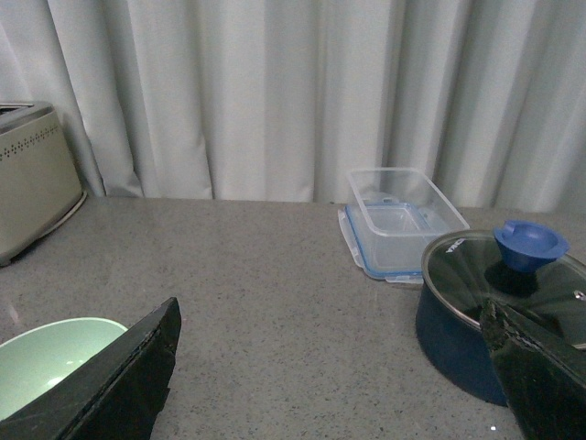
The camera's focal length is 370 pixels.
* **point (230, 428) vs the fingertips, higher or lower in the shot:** lower
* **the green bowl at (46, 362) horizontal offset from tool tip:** left by 23.9 cm
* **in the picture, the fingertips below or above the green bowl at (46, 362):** above
